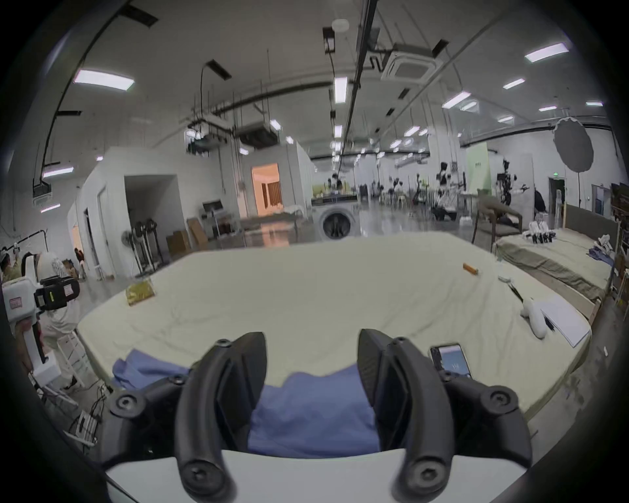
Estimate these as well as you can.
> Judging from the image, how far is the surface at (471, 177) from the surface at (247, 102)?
about 661 cm
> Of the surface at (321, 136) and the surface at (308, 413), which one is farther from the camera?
the surface at (321, 136)
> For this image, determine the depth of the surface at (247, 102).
about 368 cm
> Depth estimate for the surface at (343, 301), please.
about 54 cm
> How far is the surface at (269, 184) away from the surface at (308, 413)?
about 794 cm
